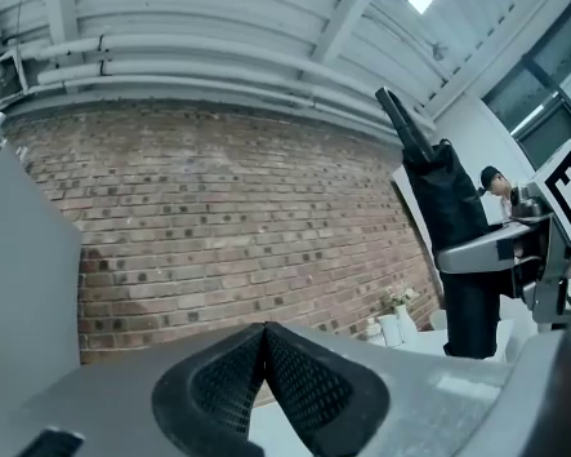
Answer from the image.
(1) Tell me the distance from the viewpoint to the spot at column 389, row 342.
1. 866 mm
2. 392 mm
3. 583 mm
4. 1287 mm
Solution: 1
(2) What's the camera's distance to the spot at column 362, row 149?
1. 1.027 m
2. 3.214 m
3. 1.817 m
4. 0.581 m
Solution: 3
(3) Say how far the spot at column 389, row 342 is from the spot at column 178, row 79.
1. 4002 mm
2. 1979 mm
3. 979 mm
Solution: 2
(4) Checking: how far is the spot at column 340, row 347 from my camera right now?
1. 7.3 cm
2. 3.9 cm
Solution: 1
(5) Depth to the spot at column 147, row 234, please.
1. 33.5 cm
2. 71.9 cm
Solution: 2
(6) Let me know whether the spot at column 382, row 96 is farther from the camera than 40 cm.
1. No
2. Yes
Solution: 1
